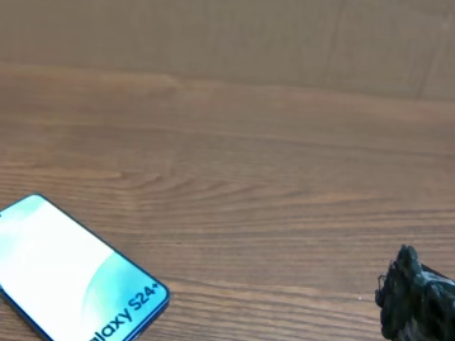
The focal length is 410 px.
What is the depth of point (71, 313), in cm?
25.9
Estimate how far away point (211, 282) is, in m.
0.298
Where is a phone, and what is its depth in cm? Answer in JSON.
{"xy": [88, 298], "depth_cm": 26.9}
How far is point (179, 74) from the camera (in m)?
0.618
